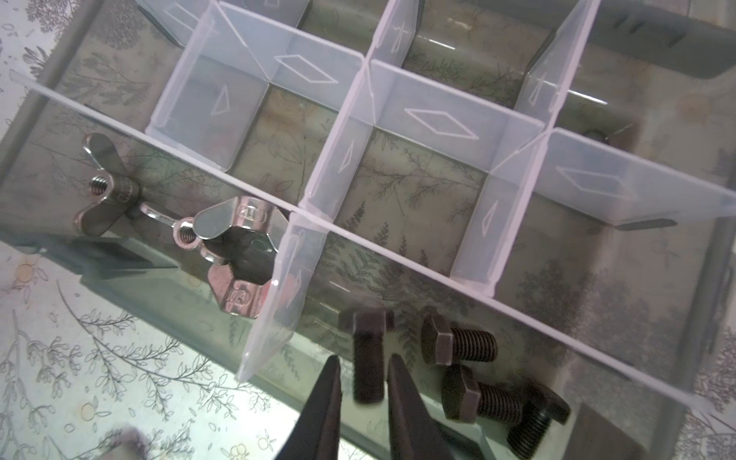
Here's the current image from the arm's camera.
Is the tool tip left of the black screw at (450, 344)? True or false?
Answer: true
